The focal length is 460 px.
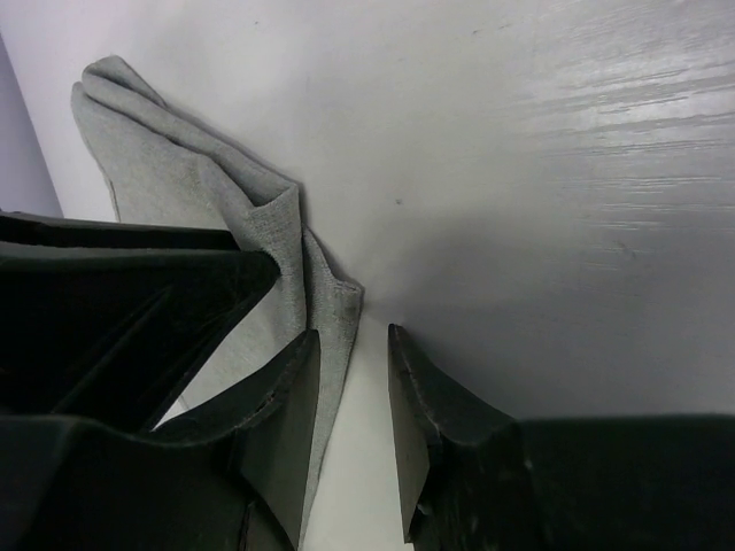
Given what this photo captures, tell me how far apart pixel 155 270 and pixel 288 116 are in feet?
0.222

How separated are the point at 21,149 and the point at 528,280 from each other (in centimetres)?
63.8

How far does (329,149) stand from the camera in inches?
5.68

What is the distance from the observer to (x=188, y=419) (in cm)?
7.6

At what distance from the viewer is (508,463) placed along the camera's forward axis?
3.5 centimetres

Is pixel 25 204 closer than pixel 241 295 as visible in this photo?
No

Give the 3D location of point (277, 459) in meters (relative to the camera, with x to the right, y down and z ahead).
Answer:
(-0.017, 0.034, 0.084)

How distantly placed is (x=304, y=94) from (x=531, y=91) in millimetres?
78

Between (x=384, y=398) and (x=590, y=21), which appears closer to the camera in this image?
(x=590, y=21)

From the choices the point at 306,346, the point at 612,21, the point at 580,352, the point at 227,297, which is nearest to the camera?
the point at 612,21

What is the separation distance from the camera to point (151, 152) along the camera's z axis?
8.90 inches

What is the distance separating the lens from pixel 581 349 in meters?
0.100

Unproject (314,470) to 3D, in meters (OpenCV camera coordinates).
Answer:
(-0.026, 0.090, 0.213)

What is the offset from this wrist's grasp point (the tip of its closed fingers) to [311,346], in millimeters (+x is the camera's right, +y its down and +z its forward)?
(-11, 0, -22)

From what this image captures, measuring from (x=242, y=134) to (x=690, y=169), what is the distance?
15.3 cm

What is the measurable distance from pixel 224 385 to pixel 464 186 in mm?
208

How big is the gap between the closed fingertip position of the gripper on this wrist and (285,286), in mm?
39

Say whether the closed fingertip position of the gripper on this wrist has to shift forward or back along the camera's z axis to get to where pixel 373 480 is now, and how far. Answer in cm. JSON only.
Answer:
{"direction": "forward", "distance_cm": 3.2}

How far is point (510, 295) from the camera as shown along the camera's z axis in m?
0.110

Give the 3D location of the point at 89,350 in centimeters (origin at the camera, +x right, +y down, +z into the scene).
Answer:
(-7.6, 1.9, 12.1)

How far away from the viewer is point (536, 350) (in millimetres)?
109

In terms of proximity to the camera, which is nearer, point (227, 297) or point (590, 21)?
point (590, 21)

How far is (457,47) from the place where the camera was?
0.332ft

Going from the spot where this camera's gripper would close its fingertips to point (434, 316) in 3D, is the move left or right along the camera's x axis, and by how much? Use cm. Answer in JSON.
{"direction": "right", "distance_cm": 2.4}

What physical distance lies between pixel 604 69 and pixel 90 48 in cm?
32.0

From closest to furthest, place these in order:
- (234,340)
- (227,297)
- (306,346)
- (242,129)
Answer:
(306,346), (227,297), (242,129), (234,340)

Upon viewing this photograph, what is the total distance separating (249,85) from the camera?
0.547 ft
